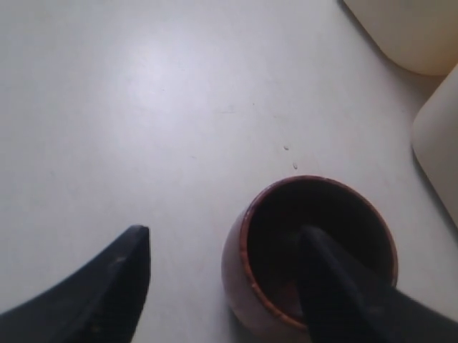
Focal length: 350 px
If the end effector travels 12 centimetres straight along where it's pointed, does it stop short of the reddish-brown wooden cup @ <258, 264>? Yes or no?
No.

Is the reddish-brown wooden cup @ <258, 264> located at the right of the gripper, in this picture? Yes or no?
Yes.

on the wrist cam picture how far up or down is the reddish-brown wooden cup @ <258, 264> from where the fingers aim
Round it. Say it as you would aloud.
Six centimetres down.

